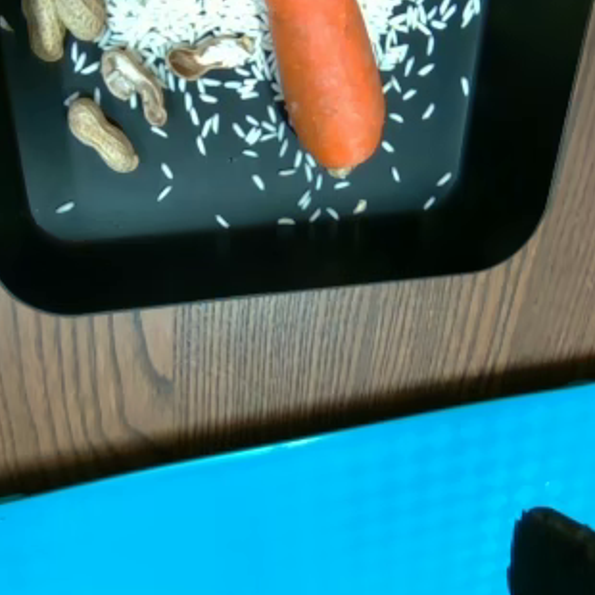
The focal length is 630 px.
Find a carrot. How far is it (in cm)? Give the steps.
Pixel: (323, 47)
Edges: (281, 73), (373, 55)
Apparent size = √((373 - 281)² + (73 - 55)²) = 94 px
Physical size ≈ 2.9 cm
Depth = focal length × physical size / apparent size = 630 × 2.9 / 94 = 19.4 cm
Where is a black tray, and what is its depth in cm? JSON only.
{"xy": [135, 252], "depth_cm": 22.9}
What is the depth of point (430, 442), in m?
0.307
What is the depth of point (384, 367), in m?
0.284
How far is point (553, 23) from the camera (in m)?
0.197
